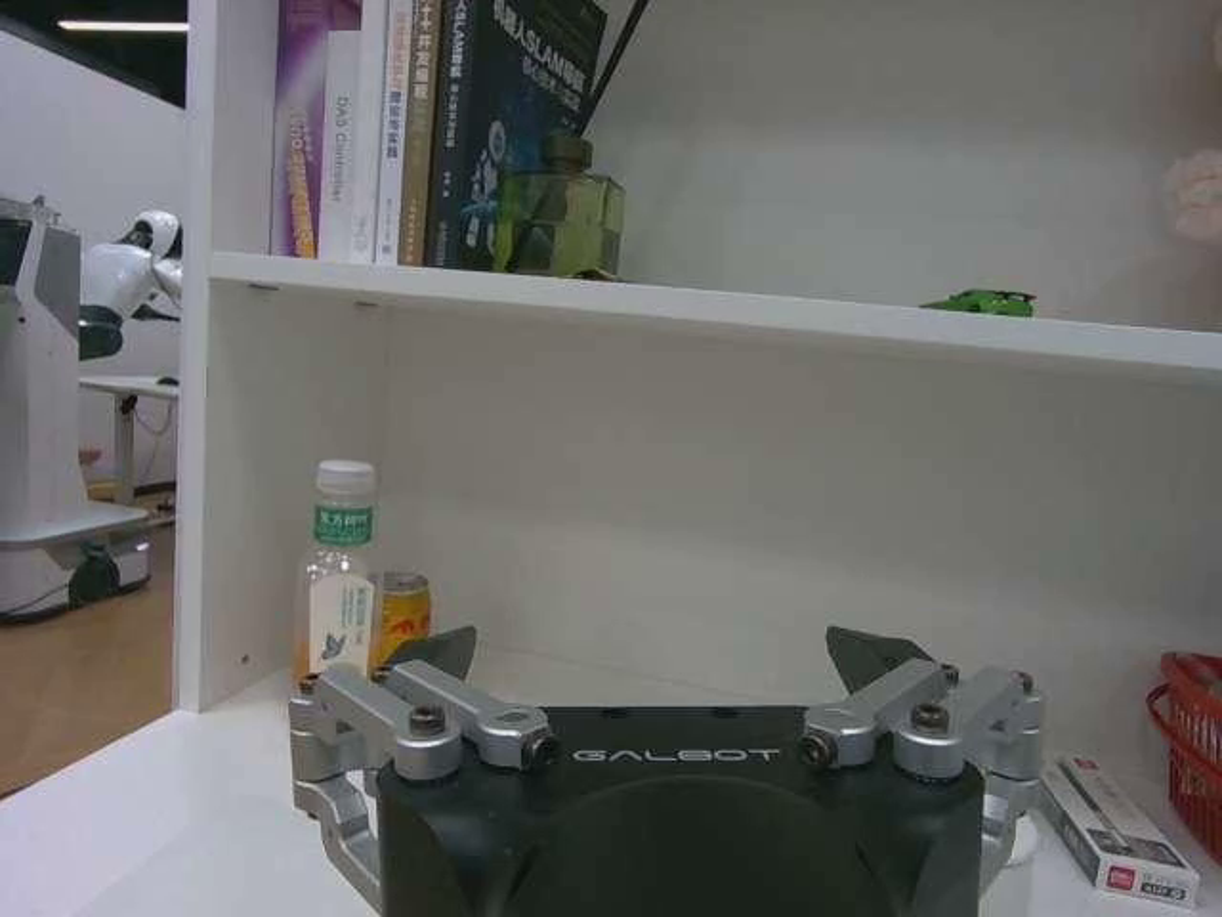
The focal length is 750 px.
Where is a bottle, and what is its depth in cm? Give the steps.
Location: (337, 583)
Endpoints: (300, 570), (370, 572)
Span in the image = sqrt((370 - 300)**2 + (572 - 570)**2) = 70 px
Actual span ~ 4.9 cm
Distance from the camera = focal length * actual span / span in the image = 750 * 4.9 / 70 = 52.5 cm
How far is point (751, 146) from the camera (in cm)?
64.9
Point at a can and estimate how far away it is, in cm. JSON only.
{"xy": [405, 591], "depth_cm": 63.1}
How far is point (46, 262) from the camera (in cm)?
231.8
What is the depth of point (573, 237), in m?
0.567
